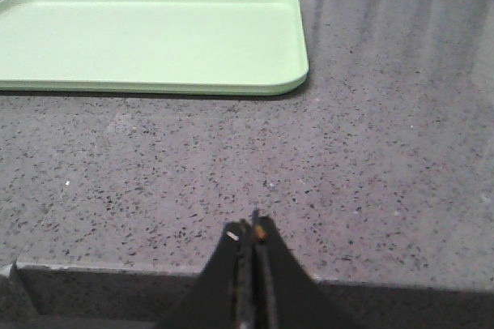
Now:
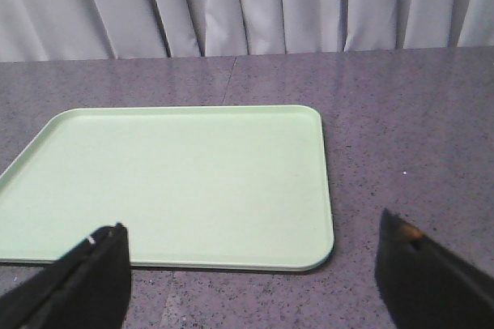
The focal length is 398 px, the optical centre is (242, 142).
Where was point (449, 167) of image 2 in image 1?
[432, 37]
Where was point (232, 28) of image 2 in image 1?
out of view
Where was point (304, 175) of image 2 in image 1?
[279, 39]
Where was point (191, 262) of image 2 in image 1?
[146, 84]
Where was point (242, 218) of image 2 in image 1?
[208, 64]
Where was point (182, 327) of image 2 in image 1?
[131, 134]
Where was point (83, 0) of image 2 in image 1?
out of view
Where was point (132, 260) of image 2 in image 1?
[77, 80]
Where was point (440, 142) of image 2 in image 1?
[423, 22]
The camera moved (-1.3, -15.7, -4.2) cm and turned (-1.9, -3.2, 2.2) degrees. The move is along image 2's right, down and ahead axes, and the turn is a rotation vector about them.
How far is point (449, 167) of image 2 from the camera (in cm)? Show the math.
Same point in image 1: (432, 37)
Lens distortion: small
With the camera's turn undone = (432, 37) rotated by (1.9, 3.2, -2.2) degrees = (457, 12)
Shift in y = 12 − 167 = -155 px
Pixels from centre = 12 − 142 = -130 px
Depth = (focal length × move down − pixels from centre × move ahead) ÷ shift = (398 × (-15.7) − (-130) × (-4.2)) ÷ (-155) = (-6248.6 − 546) ÷ (-155) = -6794.6 ÷ (-155) = 43.8 cm
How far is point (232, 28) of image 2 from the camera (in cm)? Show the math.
Same point in image 1: out of view, so can't triangulate
Depth by eye ≈ 72.1 cm
